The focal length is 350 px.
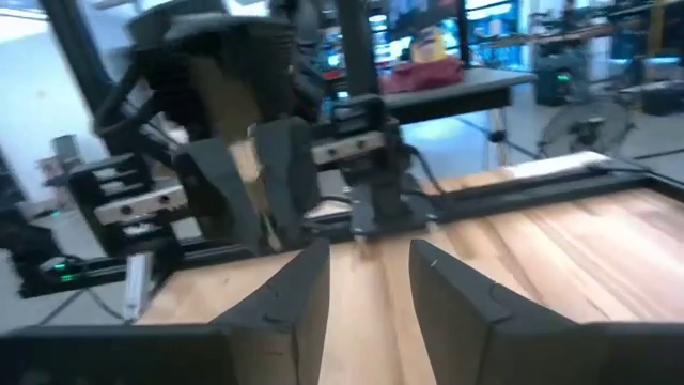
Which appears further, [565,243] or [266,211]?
[565,243]

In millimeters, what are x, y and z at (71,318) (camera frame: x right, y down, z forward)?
(-396, 182, 508)

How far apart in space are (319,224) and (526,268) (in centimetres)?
30.4

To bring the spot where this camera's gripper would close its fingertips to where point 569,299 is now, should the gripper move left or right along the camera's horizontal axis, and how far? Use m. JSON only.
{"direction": "right", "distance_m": 0.211}

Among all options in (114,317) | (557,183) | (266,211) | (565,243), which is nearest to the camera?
(266,211)

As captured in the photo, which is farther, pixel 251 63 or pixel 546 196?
pixel 546 196

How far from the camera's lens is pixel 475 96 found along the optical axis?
2.625 ft

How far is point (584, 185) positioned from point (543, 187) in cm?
5.2

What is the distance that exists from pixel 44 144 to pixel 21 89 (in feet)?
2.078

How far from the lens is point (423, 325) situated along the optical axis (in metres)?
0.093

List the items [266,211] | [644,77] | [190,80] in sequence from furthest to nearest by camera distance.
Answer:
[644,77] → [190,80] → [266,211]

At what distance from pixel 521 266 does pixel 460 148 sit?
9.446 feet

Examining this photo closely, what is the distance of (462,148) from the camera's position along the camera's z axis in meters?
3.081

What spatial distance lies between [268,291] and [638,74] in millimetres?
4873

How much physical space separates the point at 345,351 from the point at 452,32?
3.640 feet

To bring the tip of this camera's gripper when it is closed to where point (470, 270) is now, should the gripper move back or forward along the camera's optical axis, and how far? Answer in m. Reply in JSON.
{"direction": "back", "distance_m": 0.026}

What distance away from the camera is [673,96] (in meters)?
3.107

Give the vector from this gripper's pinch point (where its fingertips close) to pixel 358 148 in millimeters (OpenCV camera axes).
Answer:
(2, -49, 116)

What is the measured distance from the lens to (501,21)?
4.375m

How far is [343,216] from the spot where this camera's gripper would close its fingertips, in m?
0.462

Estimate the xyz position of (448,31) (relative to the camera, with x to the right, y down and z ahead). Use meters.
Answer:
(0.356, -0.531, 1.123)

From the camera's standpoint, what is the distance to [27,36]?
3740mm

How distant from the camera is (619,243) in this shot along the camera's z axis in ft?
1.284

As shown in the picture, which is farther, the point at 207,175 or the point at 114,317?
the point at 114,317

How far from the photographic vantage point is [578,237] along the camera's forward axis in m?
0.416

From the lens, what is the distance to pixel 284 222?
168 millimetres

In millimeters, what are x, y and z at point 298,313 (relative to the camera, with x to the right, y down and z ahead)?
(-7, 21, 61)
